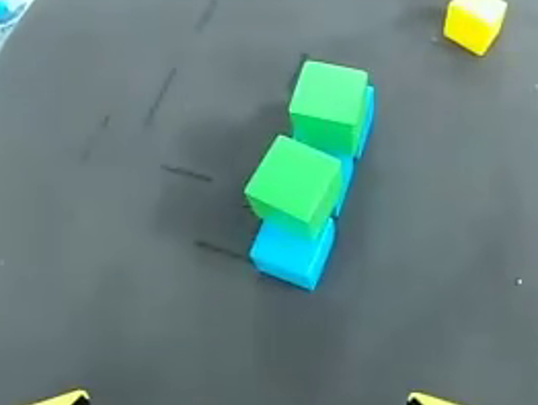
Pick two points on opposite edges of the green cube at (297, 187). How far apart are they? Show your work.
Real span: about 3.3 cm
Edge pixels: (257, 170), (332, 202)
Span in the image = sqrt((332 - 257)^2 + (202 - 170)^2) = 82 px
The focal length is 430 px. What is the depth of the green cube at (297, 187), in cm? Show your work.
Depth = focal length * real span / span in the image = 430 * 3.3 / 82 = 17.3 cm
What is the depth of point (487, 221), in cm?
20.5
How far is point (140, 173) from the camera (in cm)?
25.9
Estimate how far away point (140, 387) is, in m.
0.220
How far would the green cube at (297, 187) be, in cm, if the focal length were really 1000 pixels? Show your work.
Depth = focal length * real span / span in the image = 1000 * 3.3 / 82 = 40.2 cm
